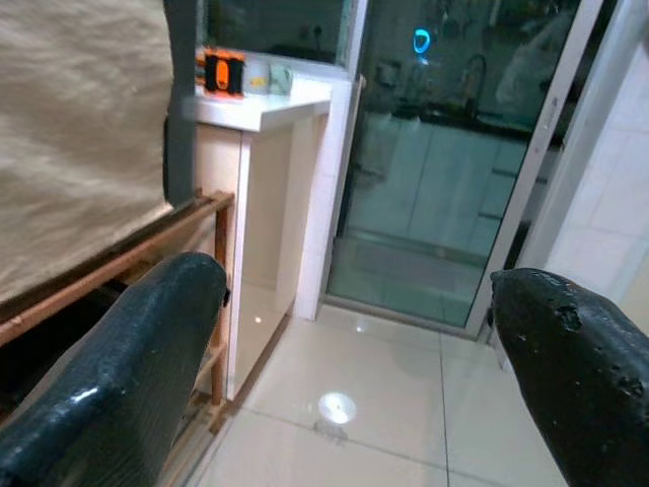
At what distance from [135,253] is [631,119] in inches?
44.17

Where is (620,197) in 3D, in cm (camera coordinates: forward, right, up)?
(102.0, 75.5, 10.6)

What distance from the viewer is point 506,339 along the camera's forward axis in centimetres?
9.3

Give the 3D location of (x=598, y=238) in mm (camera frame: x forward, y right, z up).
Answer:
(1067, 732, 1)

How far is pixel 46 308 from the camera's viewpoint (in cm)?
44.0

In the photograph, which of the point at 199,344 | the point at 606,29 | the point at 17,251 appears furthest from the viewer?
the point at 606,29

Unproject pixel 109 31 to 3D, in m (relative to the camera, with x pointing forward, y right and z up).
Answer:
(0.429, -0.225, 0.219)

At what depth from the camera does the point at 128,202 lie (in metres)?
0.531

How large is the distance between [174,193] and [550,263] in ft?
3.319

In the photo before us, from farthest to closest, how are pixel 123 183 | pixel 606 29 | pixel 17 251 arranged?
pixel 606 29 > pixel 123 183 > pixel 17 251

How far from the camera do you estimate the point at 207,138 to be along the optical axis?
0.764 metres

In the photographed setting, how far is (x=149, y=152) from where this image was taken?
21.64 inches

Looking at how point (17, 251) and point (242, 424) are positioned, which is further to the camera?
point (242, 424)

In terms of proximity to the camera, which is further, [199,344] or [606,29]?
[606,29]

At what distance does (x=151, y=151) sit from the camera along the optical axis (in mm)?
554

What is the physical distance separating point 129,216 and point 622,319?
561 mm

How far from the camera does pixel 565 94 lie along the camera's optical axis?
1.070m

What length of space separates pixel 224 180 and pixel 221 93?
0.186 m

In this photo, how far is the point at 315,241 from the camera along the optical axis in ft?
4.272

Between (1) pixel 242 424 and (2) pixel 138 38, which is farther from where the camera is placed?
(1) pixel 242 424

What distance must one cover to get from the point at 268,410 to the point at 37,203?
82.3cm

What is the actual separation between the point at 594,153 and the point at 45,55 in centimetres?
114.0

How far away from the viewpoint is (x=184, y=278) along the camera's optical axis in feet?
0.266
